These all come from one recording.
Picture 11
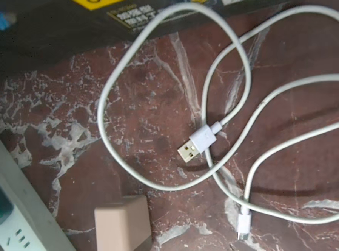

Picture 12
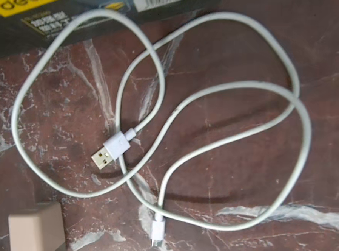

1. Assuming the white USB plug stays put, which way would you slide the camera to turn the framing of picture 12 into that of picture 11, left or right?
left
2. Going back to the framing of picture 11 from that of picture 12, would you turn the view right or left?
left
